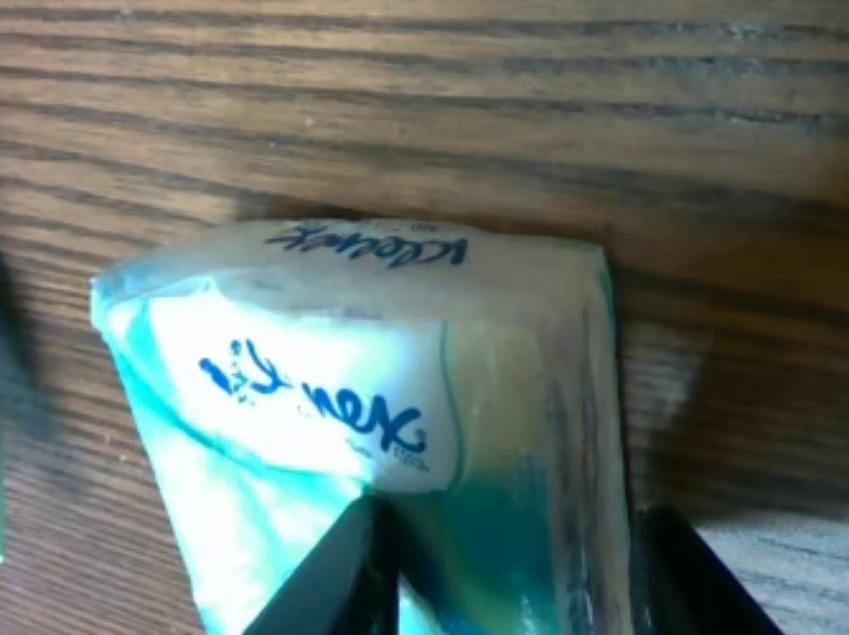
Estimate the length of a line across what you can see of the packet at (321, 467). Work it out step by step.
Physical size ~ 5.7 cm
Edges: (158, 477), (620, 450)
Size in pixels = sqrt((620 - 158)**2 + (477 - 450)**2) = 463 px
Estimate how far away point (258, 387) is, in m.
0.089
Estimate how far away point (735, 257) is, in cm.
8.6
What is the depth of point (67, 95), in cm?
11.1
